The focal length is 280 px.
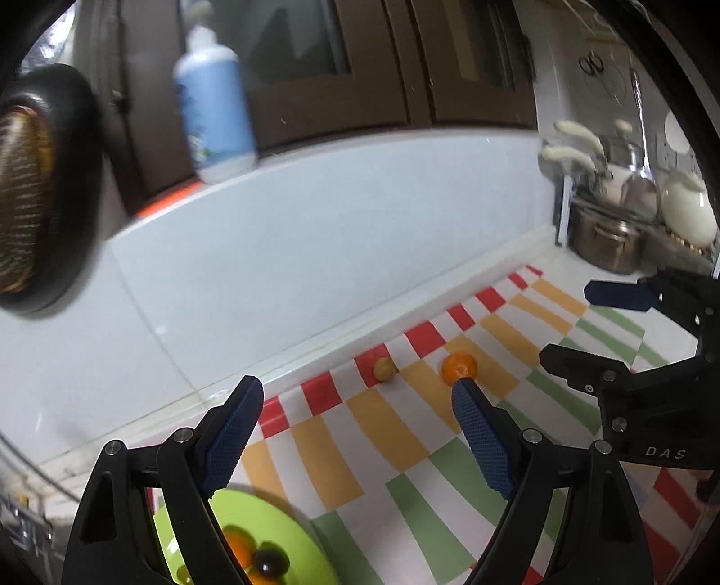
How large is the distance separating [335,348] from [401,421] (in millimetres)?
113

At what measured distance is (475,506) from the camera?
0.177 metres

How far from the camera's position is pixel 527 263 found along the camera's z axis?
45.8cm

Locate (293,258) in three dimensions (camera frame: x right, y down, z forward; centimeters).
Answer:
(-6.1, -4.5, 25.9)

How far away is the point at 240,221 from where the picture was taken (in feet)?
0.713

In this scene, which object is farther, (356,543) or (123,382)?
(123,382)

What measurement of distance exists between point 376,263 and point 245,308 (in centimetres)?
15.2

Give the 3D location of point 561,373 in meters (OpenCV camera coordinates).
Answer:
(0.105, 0.035, 0.110)

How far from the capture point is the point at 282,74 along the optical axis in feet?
0.731

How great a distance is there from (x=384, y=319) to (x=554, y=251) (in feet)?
1.475

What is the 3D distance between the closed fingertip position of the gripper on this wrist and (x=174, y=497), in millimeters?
98

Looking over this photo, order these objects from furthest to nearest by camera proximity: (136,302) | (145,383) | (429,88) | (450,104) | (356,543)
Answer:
(450,104) → (429,88) → (145,383) → (136,302) → (356,543)

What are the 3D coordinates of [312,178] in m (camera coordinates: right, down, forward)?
(-0.041, -0.116, 0.231)

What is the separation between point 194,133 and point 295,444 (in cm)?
31.9

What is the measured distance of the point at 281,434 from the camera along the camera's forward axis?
10.95 inches

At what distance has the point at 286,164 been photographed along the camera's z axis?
0.215 metres

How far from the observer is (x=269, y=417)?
0.951 ft

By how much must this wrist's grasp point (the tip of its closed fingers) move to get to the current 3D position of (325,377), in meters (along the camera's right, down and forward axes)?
(-0.037, 0.050, 0.187)

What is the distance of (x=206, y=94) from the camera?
152 mm

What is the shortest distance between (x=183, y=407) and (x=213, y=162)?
10.37 inches

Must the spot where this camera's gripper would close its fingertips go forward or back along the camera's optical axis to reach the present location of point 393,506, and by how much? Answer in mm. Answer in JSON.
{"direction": "forward", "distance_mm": 66}

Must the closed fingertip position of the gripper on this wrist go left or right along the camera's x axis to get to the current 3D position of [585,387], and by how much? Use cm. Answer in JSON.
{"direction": "right", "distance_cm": 10.9}

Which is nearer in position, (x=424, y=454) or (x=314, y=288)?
(x=424, y=454)

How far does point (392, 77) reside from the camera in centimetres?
27.2

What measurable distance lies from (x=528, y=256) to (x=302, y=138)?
44.2cm

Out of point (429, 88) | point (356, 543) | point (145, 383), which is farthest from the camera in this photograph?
point (429, 88)
